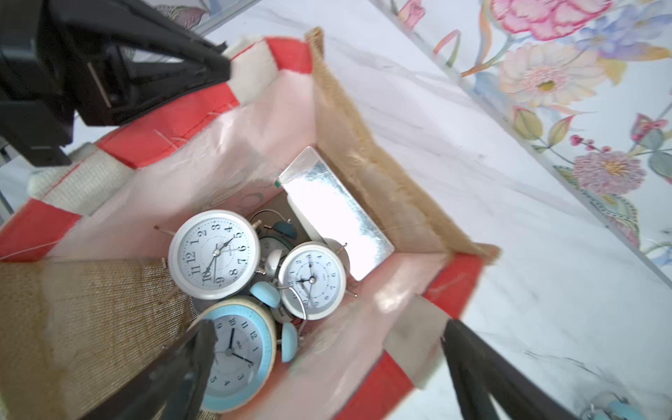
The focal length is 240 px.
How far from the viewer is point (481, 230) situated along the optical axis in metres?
0.411

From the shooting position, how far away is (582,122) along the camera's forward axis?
406 mm

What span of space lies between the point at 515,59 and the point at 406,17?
228 mm

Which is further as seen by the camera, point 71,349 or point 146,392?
point 71,349

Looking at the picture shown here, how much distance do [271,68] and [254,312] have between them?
19.6 cm

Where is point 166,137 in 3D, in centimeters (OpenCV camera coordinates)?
(-11.9, -4.8, 16.0)

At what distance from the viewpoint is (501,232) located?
41.4 centimetres

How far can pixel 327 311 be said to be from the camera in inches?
9.89

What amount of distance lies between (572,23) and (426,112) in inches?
8.42

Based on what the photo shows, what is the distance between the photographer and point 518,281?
0.400 meters

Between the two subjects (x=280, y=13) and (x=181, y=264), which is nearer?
(x=181, y=264)

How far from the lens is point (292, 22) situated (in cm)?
45.7

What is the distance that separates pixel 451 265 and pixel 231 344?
199mm

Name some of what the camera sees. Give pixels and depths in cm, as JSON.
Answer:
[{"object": "shiny silver slab", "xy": [334, 218], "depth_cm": 29.7}]

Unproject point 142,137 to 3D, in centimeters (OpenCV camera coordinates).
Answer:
(-12.8, -4.5, 15.1)

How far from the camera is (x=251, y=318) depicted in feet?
0.720

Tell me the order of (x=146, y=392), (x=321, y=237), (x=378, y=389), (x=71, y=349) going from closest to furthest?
1. (x=146, y=392)
2. (x=378, y=389)
3. (x=71, y=349)
4. (x=321, y=237)

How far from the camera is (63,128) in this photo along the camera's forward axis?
10.5cm
